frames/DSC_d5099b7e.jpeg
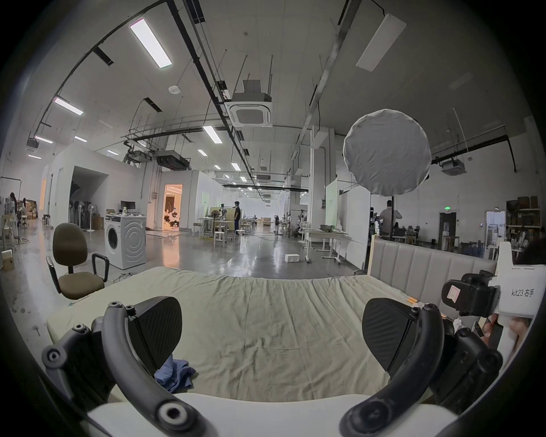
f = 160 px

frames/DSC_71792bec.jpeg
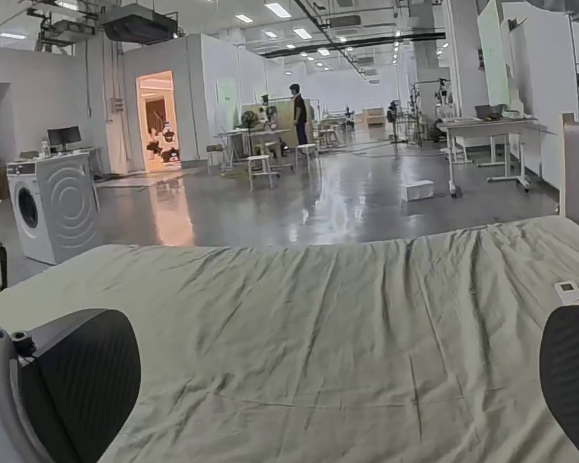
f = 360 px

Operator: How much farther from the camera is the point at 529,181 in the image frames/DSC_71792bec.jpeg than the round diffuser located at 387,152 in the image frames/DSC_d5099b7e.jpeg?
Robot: 213 centimetres
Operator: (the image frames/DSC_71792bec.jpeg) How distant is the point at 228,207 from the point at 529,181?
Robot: 350 centimetres
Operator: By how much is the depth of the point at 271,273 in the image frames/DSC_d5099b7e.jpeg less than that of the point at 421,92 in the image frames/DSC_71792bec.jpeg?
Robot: 402 centimetres
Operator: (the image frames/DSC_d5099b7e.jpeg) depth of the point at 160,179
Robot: 679 centimetres
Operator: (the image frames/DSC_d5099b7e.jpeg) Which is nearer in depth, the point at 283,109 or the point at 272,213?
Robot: the point at 283,109
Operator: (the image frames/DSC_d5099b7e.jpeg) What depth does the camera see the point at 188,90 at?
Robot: 400 centimetres
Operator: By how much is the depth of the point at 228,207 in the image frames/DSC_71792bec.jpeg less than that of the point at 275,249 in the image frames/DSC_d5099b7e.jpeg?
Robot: 72 centimetres
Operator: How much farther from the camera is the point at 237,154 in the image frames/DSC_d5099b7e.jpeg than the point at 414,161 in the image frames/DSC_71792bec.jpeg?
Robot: 219 centimetres
